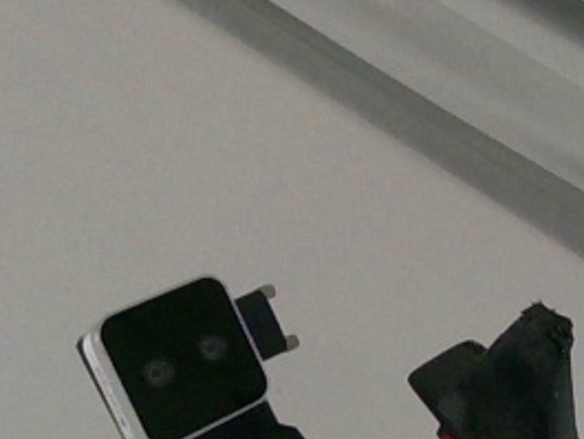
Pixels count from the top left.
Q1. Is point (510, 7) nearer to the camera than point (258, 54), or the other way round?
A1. Point (510, 7)

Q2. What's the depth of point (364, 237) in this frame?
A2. 871 mm

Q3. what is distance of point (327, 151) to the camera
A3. 882 mm

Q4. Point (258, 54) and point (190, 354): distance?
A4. 686 mm

